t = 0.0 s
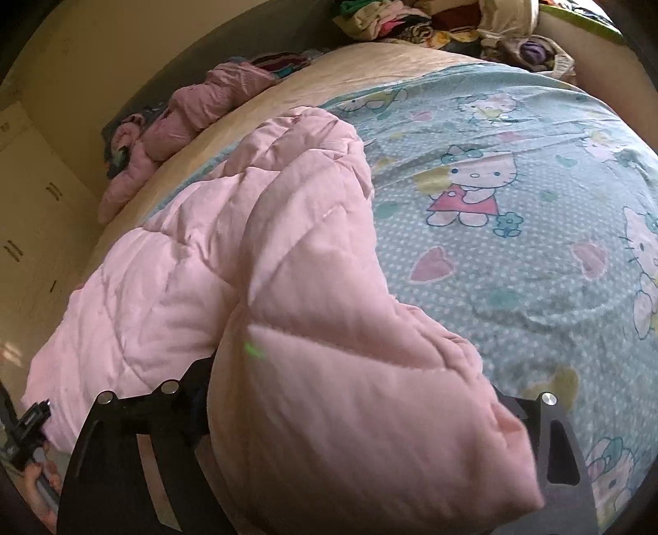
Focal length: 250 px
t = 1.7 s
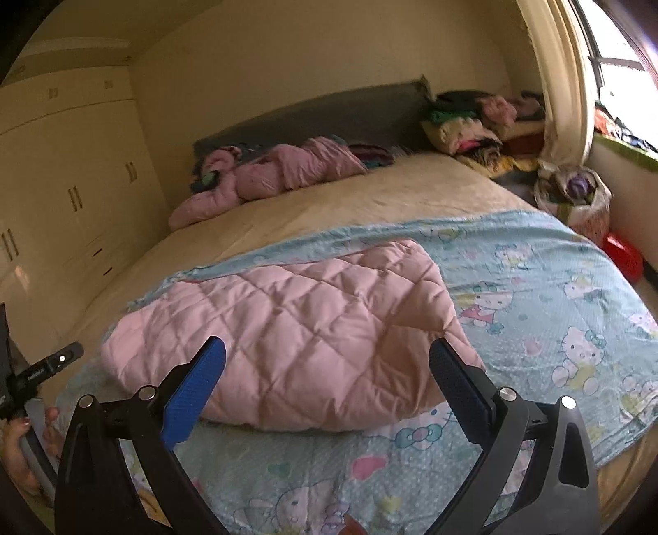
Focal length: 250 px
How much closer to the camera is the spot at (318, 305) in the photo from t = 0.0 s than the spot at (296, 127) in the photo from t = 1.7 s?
1770mm.
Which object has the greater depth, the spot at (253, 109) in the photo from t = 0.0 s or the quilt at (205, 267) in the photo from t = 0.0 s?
The spot at (253, 109) in the photo from t = 0.0 s.
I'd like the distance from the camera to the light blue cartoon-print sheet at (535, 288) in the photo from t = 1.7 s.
326mm.
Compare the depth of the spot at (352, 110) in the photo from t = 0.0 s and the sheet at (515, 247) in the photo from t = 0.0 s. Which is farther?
The spot at (352, 110) in the photo from t = 0.0 s.
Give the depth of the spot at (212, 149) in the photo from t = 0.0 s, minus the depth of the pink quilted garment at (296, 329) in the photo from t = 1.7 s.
326mm.
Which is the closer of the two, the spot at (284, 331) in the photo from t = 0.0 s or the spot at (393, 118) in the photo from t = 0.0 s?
The spot at (284, 331) in the photo from t = 0.0 s.
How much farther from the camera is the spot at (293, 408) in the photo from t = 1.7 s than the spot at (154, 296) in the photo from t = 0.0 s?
98mm.
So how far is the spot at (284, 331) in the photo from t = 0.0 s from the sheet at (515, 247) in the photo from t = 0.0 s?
148mm.
